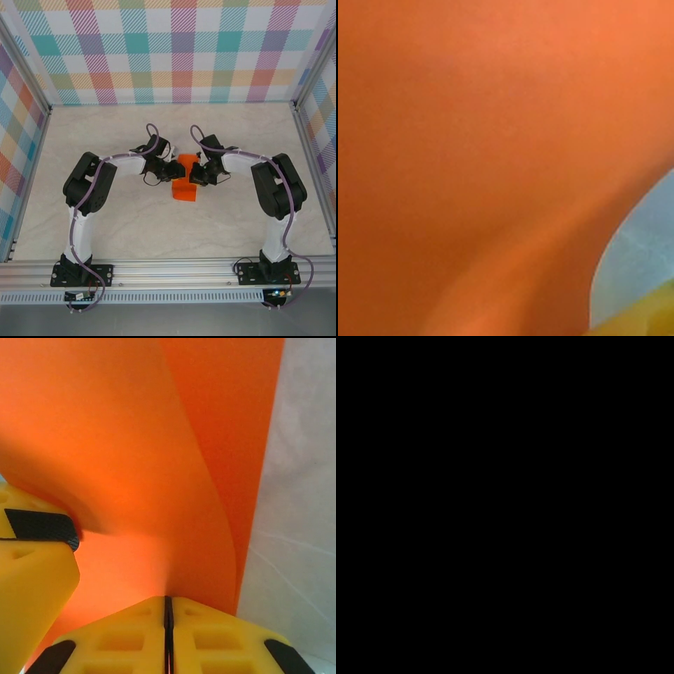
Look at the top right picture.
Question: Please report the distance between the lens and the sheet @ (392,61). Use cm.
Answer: Approximately 8.3cm.

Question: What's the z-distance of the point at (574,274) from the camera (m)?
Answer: Looks like 0.130m.

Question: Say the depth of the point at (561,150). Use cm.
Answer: 11.5cm.

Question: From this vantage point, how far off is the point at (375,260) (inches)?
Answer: Depth: 3.5in.

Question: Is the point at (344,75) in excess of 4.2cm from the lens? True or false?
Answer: True

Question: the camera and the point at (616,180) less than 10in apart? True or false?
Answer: True

